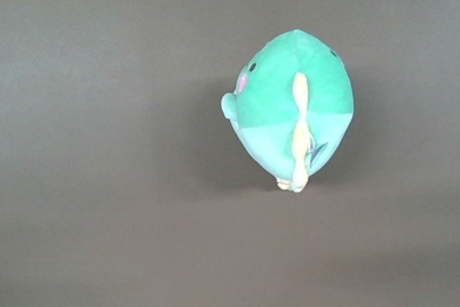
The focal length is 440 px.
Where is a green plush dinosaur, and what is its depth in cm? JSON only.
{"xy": [288, 109], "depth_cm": 35.6}
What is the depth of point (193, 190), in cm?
55.9
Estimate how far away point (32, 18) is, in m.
0.515
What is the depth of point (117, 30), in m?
0.516
